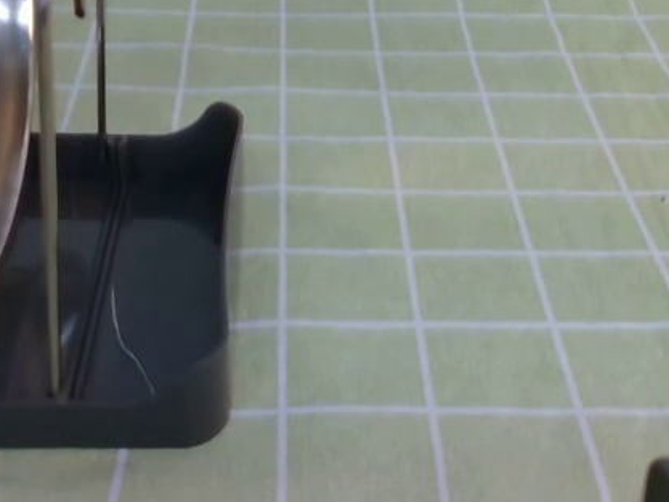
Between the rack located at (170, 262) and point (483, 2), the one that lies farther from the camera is point (483, 2).
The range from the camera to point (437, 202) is 39.2 centimeters.
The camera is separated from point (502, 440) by 30.7 centimeters.
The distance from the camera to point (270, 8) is 49.5 centimeters.
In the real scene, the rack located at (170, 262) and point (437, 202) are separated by 11.0 centimeters, point to point.
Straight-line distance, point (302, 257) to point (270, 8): 18.3 centimeters.
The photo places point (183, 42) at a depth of 46.9 centimeters.
